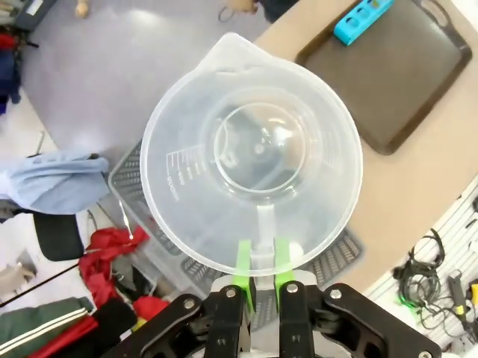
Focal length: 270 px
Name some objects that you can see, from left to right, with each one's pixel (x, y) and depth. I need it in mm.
- light blue cloth: [66, 183]; 1241 mm
- red cloth: [79, 330]; 954 mm
- red cloth: [106, 244]; 1526 mm
- red cloth: [146, 307]; 1499 mm
- gray plastic basket: [158, 256]; 1627 mm
- black cable: [221, 18]; 1431 mm
- dark baking tray: [393, 74]; 498 mm
- black cable: [420, 285]; 663 mm
- black cable: [447, 312]; 636 mm

